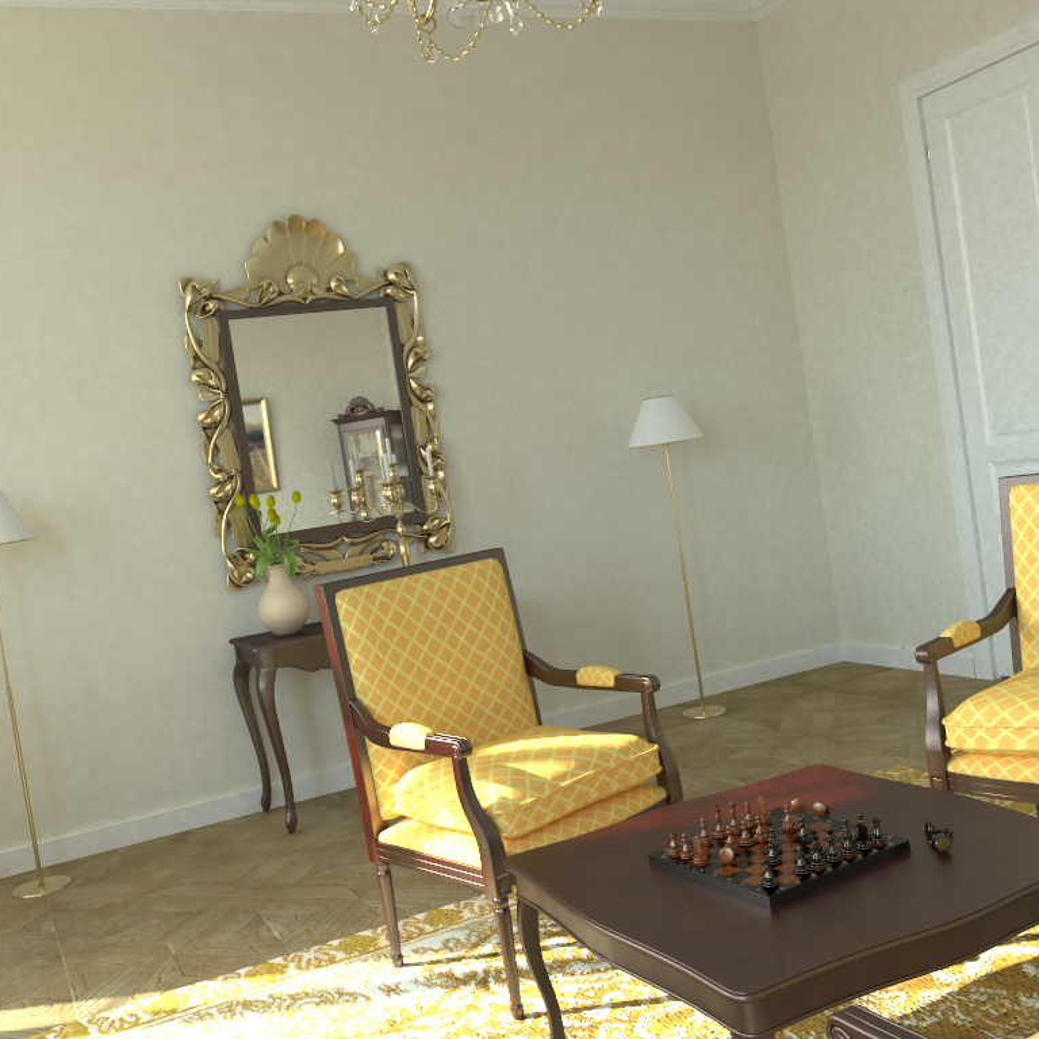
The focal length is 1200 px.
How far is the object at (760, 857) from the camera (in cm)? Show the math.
Edge pixels: (650, 860), (909, 842)
True size ≈ 51.4 cm
Size in pixels = √((909 - 650)² + (860 - 842)²) = 260 px
Distance = focal length · true size / size in pixels = 1200 · 51.4 / 260 = 237.2 cm
